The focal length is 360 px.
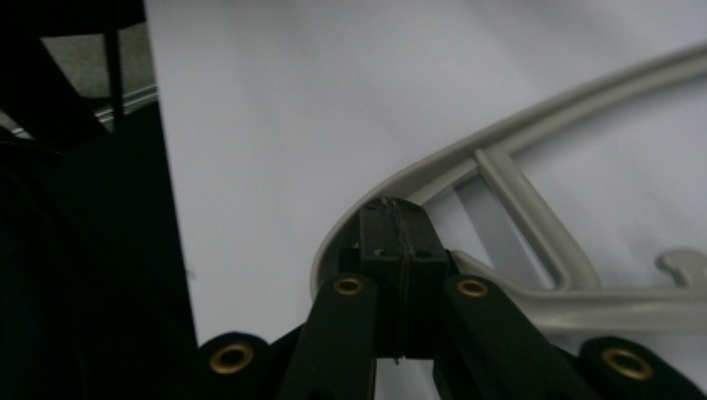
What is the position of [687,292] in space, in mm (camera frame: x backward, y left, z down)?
(-80, -74, 21)

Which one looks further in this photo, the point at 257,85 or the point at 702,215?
the point at 257,85

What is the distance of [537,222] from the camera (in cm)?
9.2

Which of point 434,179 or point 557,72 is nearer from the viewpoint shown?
point 434,179

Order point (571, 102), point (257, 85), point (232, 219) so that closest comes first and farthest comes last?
point (571, 102), point (232, 219), point (257, 85)

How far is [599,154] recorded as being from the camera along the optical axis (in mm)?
109

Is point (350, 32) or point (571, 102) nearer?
point (571, 102)

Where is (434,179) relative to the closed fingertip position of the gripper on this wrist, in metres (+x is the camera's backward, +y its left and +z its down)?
(-0.005, -0.017, -0.013)

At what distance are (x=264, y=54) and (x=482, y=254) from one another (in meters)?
0.137

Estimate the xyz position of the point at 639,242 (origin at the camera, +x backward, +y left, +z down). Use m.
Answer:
(-0.090, -0.072, 0.011)

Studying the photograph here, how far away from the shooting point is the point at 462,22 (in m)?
0.162

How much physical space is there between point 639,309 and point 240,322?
11.1 centimetres

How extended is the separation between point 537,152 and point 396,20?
0.095m

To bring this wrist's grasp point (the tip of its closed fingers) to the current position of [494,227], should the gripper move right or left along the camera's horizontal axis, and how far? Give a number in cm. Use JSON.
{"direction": "right", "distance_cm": 3.3}

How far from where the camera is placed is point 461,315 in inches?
2.52

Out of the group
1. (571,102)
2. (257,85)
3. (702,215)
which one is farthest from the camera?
(257,85)

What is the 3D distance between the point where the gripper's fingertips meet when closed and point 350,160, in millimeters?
37

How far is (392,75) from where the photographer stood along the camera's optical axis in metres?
0.155

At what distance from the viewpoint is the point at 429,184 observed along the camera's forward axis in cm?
11.7

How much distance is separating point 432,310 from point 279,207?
77 millimetres

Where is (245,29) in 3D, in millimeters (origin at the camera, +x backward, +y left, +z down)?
(-184, 54, -87)

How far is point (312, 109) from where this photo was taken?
0.155 m

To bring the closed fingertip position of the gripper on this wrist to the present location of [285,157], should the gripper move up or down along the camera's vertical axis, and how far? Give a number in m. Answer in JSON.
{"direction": "up", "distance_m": 0.024}

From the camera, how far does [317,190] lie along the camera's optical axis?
13.8 cm

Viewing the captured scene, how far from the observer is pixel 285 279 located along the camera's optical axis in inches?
4.91

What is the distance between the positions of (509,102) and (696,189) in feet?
0.210

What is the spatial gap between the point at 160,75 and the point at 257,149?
0.077m
